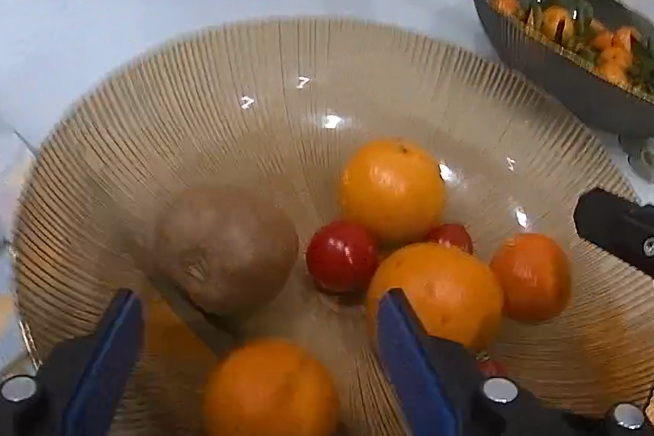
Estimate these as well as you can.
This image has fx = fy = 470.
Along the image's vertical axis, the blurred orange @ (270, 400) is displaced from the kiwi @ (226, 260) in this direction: down.
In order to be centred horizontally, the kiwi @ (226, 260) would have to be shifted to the right.
